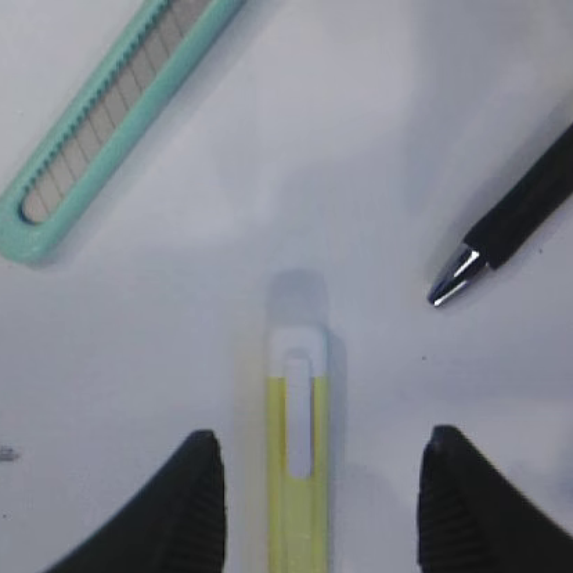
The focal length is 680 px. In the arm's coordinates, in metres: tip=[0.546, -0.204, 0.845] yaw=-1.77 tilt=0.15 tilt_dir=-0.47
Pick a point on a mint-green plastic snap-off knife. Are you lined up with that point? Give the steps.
Mint-green plastic snap-off knife: at (108, 118)
Where the gripper would land: (308, 367)
Gap right in the picture ≈ -0.044 m
Gap up in the picture ≈ 0.055 m
Picture right, in the arm's axes = (cos(yaw), sin(yaw)) = (cos(-1.77), sin(-1.77)) = (-0.198, -0.980)
Picture up, in the arm's axes = (-sin(yaw), cos(yaw)) = (0.980, -0.198)
Move = gap right × picture right + gap up × picture up = -0.044 × (-0.198, -0.980) + 0.055 × (0.980, -0.198) = (0.063, 0.032) m
Goal = tip + move = (0.546, -0.204) + (0.063, 0.032) = (0.609, -0.172) m
Length of the move = √(0.063² + 0.032²) = 0.071 m
Lined up (within 0.02 m)? 0.071 ≥ 0.02, so no
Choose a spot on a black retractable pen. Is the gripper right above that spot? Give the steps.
Black retractable pen: at (539, 201)
Where the gripper would land: (308, 367)
Gap right in the picture ≈ 0.054 m
Gap up in the picture ≈ 0.037 m
Picture right, in the arm's axes = (cos(yaw), sin(yaw)) = (cos(-1.77), sin(-1.77)) = (-0.198, -0.980)
Picture up, in the arm's axes = (-sin(yaw), cos(yaw)) = (0.980, -0.198)
Move = gap right × picture right + gap up × picture up = 0.054 × (-0.198, -0.980) + 0.037 × (0.980, -0.198) = (0.026, -0.060) m
Goal = tip + move = (0.546, -0.204) + (0.026, -0.060) = (0.572, -0.264) m
Length of the move = √(0.026² + (-0.060)²) = 0.065 m
Lined up (within 0.02 m)? 0.065 ≥ 0.02, so no
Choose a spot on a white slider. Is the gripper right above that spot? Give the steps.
White slider: at (299, 429)
Where the gripper would land: (308, 367)
Gap right in the picture ≈ -0.003 m
Gap up in the picture ≈ -0.015 m
Picture right, in the arm's axes = (cos(yaw), sin(yaw)) = (cos(-1.77), sin(-1.77)) = (-0.198, -0.980)
Picture up, in the arm's axes = (-sin(yaw), cos(yaw)) = (0.980, -0.198)
Move = gap right × picture right + gap up × picture up = -0.003 × (-0.198, -0.980) + (-0.015) × (0.980, -0.198) = (-0.014, 0.006) m
Goal = tip + move = (0.546, -0.204) + (-0.014, 0.006) = (0.532, -0.198) m
Length of the move = √((-0.014)² + 0.006²) = 0.015 m
Lined up (within 0.02 m)? 0.015 < 0.02, so yes
